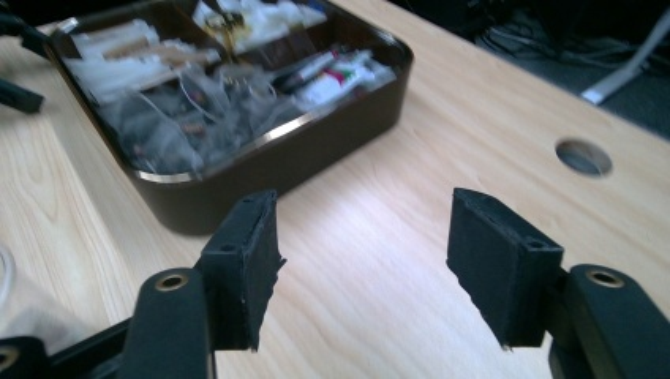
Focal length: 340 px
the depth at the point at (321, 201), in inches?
10.9 in
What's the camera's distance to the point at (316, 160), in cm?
27.8 cm
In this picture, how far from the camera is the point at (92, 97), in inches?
10.5 in
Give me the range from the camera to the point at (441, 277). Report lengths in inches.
9.5 in
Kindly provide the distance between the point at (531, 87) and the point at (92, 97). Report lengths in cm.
43.0 cm
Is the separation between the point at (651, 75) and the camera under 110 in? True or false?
true
